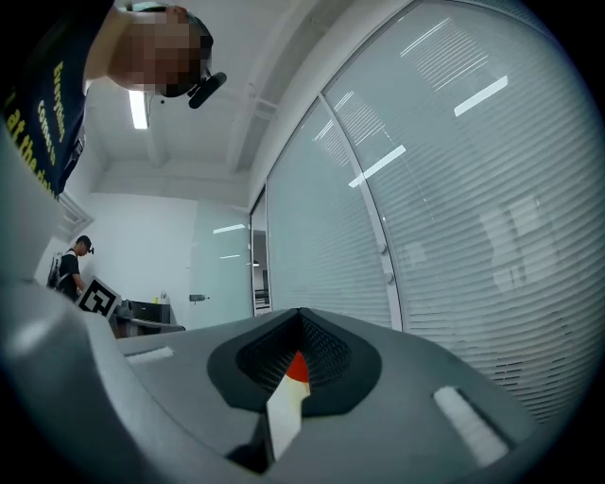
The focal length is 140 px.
viewer distance to pixel 354,301 = 53 centimeters
pixel 221,145 depth value = 201 centimeters
pixel 294,193 distance from lens = 101 centimeters
distance from camera to pixel 291,198 = 105 centimeters
depth of pixel 289,128 = 116 centimeters
